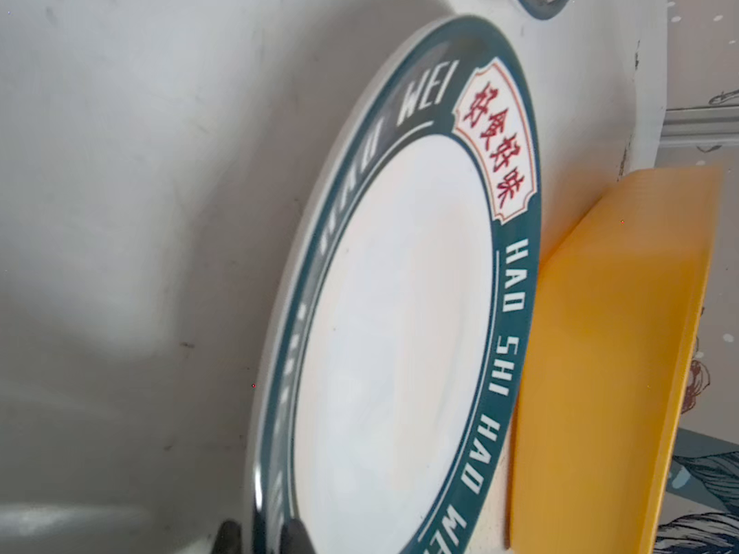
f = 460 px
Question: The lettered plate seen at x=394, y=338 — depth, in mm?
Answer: Looking through the camera, the lettered plate seen at x=394, y=338 is about 143 millimeters away.

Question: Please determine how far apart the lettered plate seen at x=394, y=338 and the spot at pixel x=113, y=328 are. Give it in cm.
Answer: The distance of the lettered plate seen at x=394, y=338 from the spot at pixel x=113, y=328 is about 8.9 centimeters.

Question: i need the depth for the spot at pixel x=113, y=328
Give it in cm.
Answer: The depth of the spot at pixel x=113, y=328 is 6.7 centimeters.

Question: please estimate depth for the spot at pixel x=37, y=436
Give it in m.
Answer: Relative to the camera, the spot at pixel x=37, y=436 sits at a depth of 0.060 meters.

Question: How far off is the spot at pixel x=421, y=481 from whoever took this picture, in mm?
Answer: From where the picture was taken, the spot at pixel x=421, y=481 is about 184 millimeters away.

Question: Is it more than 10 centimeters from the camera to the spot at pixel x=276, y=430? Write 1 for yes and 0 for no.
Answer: 0

